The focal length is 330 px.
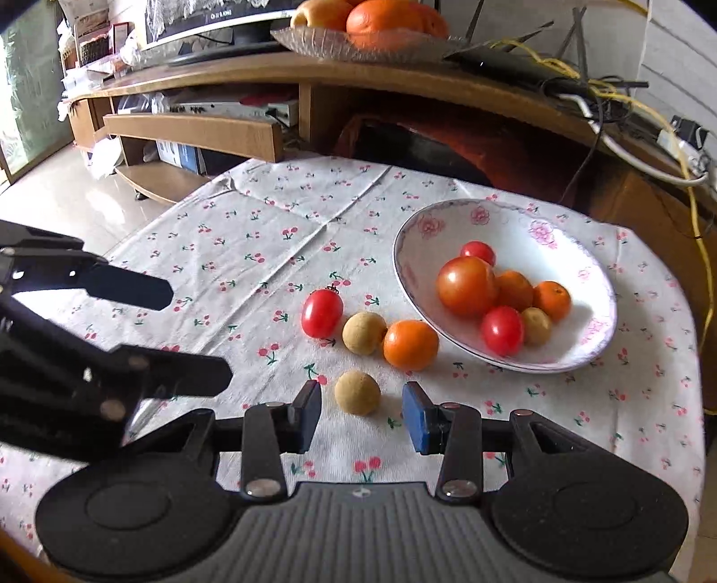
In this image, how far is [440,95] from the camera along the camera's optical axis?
28.4 cm

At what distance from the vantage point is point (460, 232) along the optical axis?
27.5cm

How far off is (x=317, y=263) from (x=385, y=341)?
10.3cm

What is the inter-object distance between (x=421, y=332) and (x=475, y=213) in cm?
14.9

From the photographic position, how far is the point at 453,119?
1.261 ft

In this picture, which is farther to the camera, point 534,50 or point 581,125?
point 534,50

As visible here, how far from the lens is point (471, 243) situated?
9.61 inches

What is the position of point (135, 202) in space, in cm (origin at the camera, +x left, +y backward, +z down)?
(69.7, -82.6, -33.8)

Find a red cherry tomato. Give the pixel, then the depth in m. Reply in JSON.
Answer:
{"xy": [321, 312], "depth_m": 0.208}

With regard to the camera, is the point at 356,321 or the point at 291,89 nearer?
the point at 356,321

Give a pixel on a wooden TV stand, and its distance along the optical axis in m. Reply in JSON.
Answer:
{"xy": [403, 85], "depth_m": 0.281}

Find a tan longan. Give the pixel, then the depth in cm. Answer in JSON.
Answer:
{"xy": [364, 333], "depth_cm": 19.7}

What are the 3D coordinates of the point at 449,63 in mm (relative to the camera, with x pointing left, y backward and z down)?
(-118, -340, -327)

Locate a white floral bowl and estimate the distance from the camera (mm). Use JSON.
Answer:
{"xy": [578, 354], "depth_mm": 180}

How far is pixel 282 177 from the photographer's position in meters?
0.36

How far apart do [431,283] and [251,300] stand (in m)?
0.13

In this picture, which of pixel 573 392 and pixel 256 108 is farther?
pixel 256 108

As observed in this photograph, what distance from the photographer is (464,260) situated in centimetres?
20.6

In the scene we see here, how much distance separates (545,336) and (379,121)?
0.35m

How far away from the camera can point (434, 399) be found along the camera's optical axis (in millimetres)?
191

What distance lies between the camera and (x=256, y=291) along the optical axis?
0.802 ft

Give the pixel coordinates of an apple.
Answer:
[321,13]
